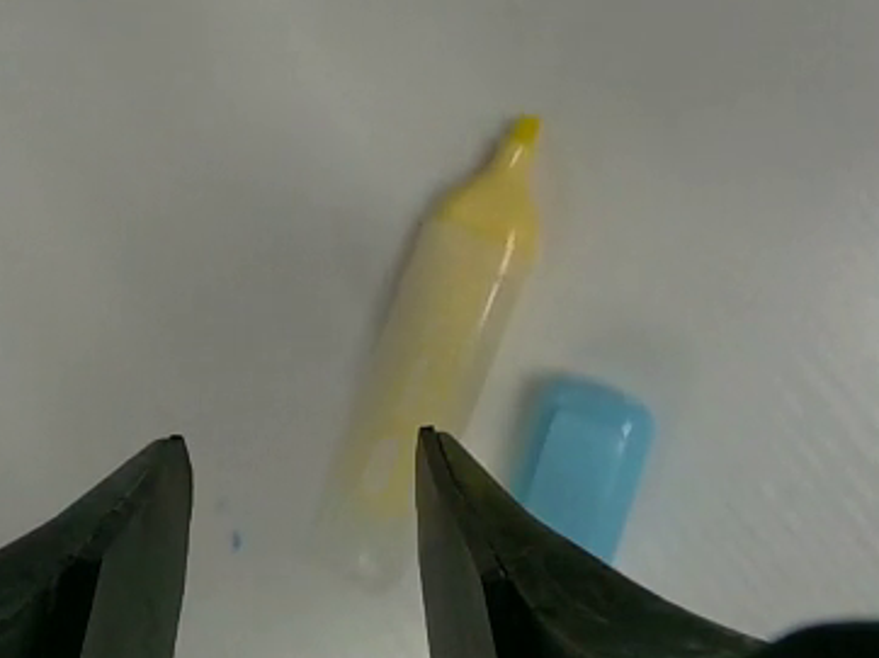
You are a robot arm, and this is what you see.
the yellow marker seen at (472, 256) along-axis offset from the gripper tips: 5 cm
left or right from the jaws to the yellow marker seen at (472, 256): right
